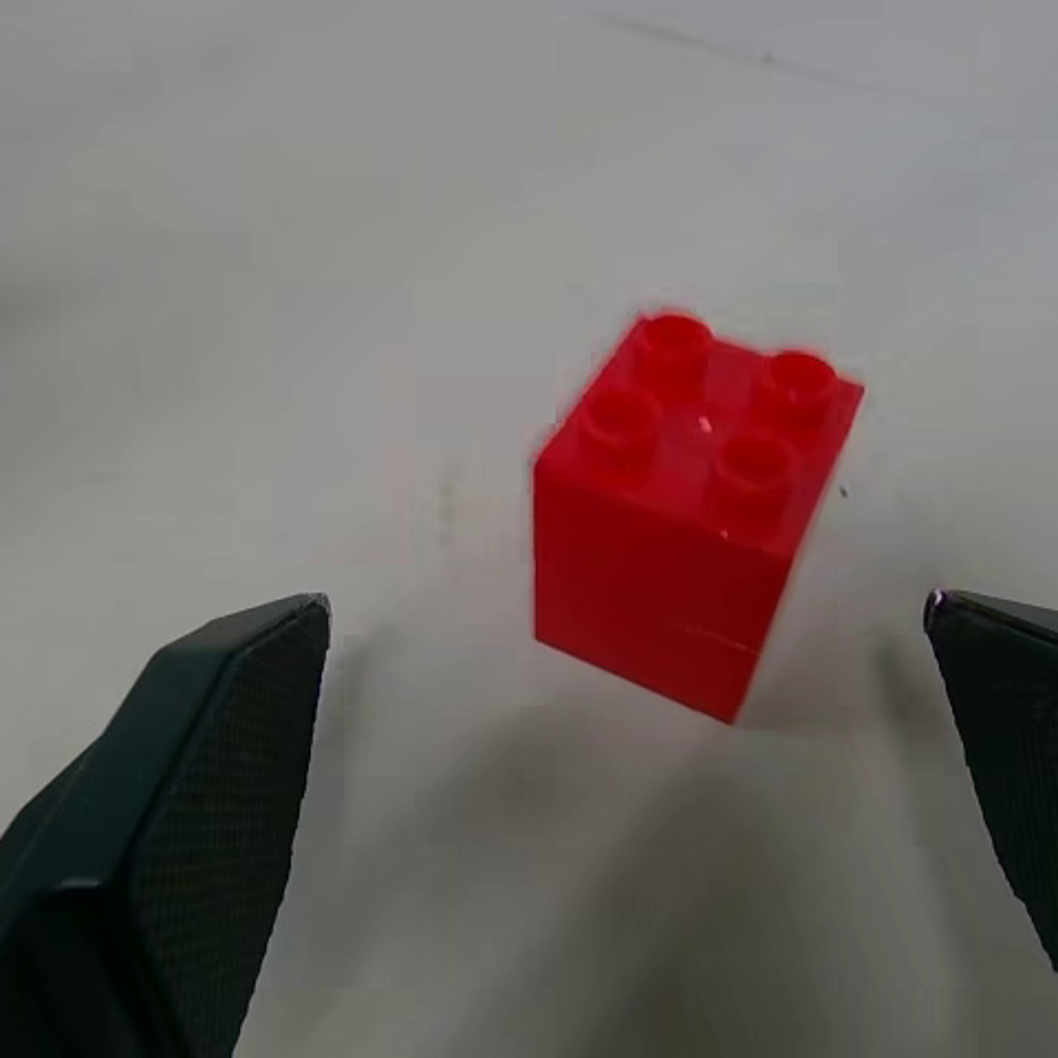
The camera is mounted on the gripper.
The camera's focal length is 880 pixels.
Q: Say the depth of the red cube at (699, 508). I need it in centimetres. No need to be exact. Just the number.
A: 9
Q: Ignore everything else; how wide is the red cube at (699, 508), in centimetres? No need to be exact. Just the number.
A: 3
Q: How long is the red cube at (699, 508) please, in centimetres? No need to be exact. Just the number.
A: 4
